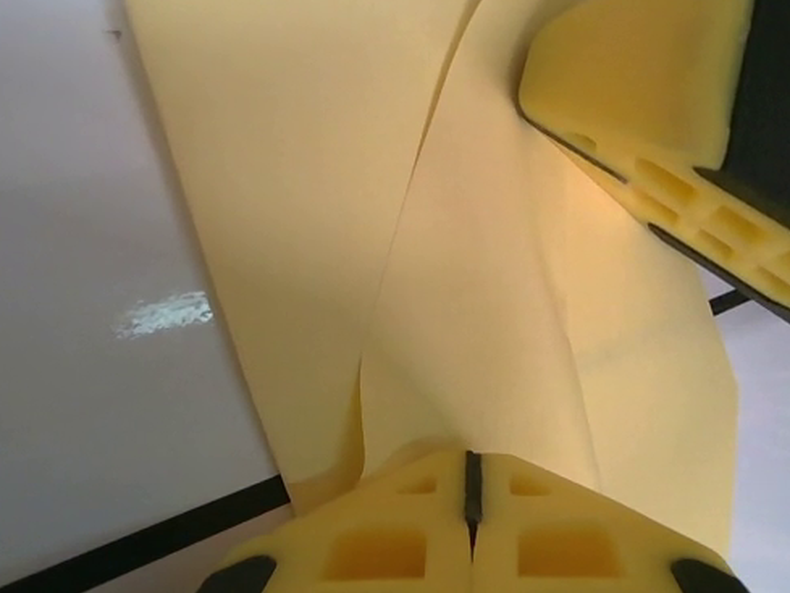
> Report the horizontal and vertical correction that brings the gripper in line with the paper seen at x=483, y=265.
0.2 centimeters to the right, then 2.5 centimeters up
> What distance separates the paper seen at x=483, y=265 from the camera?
approx. 10.3 centimeters
